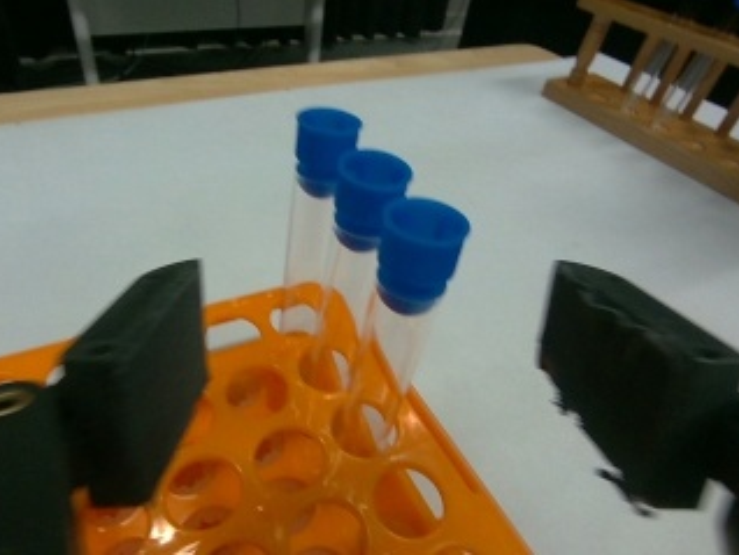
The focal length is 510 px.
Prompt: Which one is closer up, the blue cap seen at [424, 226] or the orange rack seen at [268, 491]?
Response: The blue cap is closer to the camera.

